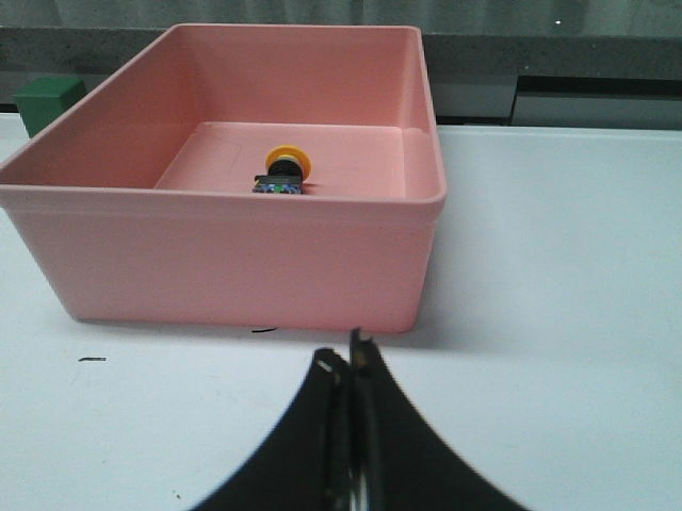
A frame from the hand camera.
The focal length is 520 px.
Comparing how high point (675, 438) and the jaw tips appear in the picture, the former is lower.
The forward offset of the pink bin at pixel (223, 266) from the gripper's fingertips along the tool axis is 16.9 cm.
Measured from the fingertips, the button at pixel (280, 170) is 32.1 cm away.
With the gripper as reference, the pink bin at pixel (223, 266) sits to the left.
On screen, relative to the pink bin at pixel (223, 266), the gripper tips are lower.
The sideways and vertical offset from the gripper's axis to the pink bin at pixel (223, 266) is 6.8 cm to the left and 4.3 cm down.
